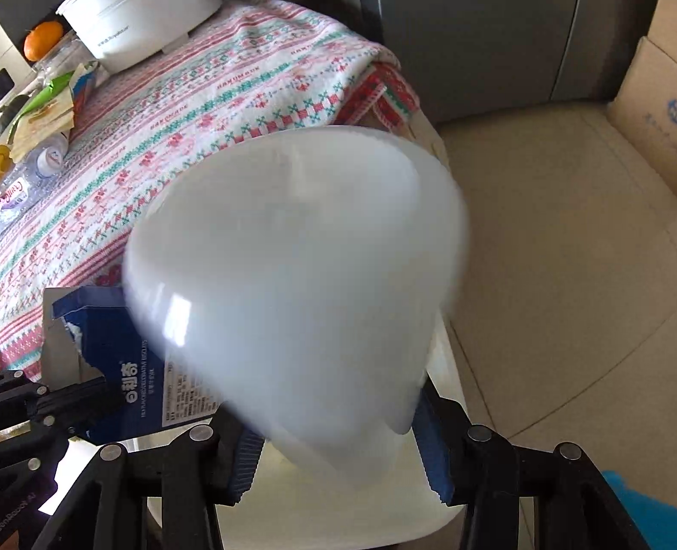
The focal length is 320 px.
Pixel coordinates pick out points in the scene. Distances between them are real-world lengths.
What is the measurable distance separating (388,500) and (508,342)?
0.34 metres

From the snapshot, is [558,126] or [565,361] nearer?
[565,361]

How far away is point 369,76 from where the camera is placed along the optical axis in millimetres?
193

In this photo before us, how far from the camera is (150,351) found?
5.93 inches

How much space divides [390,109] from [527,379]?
1.328 ft

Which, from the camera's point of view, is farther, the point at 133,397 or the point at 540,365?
the point at 540,365

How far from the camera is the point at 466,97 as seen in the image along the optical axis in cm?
48.5

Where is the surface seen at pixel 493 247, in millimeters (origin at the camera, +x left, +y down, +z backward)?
(-250, -46, -476)

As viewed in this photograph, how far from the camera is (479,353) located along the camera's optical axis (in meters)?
0.42

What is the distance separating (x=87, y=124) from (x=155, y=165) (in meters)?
0.25

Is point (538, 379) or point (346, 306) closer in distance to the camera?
point (346, 306)

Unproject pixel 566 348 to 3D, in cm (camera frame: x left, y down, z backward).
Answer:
(-35.5, 11.1, -39.9)

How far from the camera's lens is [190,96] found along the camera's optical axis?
0.792 feet

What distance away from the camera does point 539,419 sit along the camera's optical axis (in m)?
0.37

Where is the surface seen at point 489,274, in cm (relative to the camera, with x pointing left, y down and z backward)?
(-23.5, -0.2, -46.1)

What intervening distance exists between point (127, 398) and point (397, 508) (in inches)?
6.91

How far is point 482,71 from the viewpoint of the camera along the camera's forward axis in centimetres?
43.8

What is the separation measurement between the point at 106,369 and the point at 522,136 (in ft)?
2.47

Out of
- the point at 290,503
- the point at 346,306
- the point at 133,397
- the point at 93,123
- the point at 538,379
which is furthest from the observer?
the point at 538,379

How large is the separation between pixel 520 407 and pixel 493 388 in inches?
2.15

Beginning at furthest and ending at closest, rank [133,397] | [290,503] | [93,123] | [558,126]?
[558,126], [93,123], [290,503], [133,397]

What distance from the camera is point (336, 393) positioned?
0.07m

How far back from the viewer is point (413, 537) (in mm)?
134
